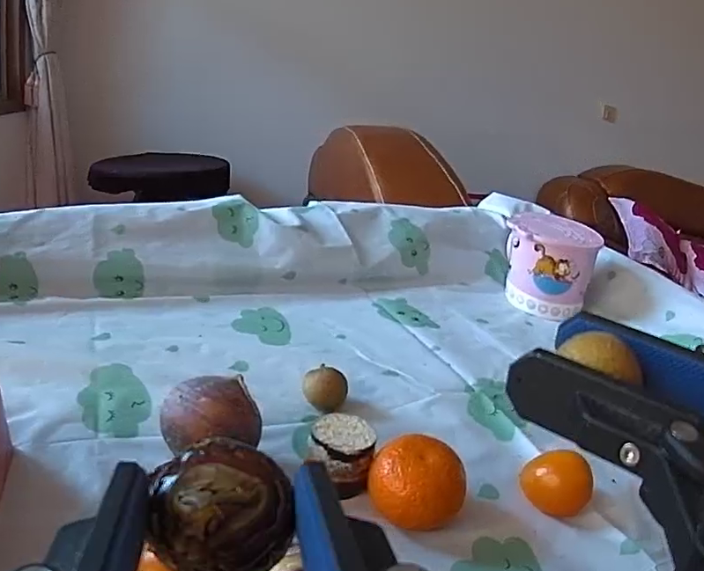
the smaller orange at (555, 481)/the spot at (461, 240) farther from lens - The spot at (461, 240)
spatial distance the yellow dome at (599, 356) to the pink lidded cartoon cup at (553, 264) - 0.391 m
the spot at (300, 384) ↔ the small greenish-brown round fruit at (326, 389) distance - 0.032 m
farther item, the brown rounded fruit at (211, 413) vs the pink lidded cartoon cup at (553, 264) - The pink lidded cartoon cup
